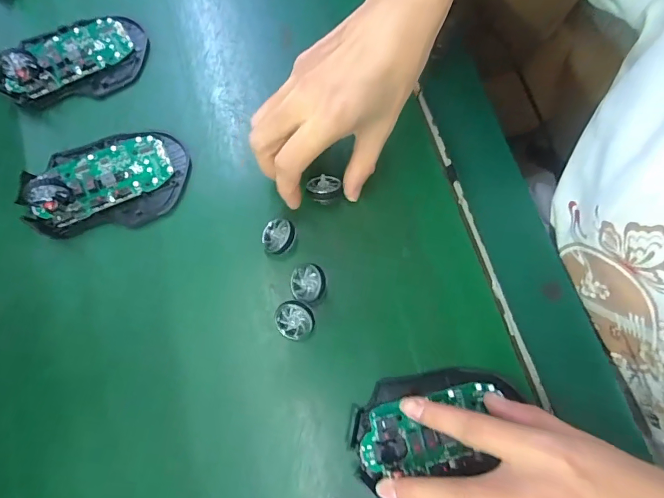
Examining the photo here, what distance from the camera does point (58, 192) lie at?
0.277 metres

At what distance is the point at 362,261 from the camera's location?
32.1 cm

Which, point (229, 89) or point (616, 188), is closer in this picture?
point (616, 188)

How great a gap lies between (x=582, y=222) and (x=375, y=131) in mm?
152

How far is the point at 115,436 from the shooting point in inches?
10.06

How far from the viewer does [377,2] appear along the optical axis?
24.1cm

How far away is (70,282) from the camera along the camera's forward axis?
274mm

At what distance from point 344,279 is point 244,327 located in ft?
0.271

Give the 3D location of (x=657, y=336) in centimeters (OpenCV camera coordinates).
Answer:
(19.0, 5.1, 25.0)

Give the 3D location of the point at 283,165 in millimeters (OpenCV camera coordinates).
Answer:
(-30, -51, 252)

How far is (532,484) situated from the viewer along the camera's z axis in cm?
21.2

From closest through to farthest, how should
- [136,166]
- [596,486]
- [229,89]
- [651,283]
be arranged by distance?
[596,486]
[651,283]
[136,166]
[229,89]

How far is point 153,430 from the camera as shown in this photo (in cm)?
26.0

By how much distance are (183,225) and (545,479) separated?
0.876ft

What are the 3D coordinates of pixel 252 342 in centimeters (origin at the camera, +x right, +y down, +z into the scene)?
(-5.6, 6.6, 28.8)

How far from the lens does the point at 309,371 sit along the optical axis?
286mm

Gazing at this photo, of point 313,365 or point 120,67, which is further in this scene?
point 120,67

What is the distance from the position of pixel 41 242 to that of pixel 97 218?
0.138 ft

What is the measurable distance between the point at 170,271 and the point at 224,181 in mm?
78

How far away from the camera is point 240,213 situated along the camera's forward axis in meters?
0.308

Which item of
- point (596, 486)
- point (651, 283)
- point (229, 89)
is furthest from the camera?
point (229, 89)

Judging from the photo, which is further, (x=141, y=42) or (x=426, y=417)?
(x=141, y=42)

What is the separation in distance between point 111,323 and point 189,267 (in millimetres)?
62
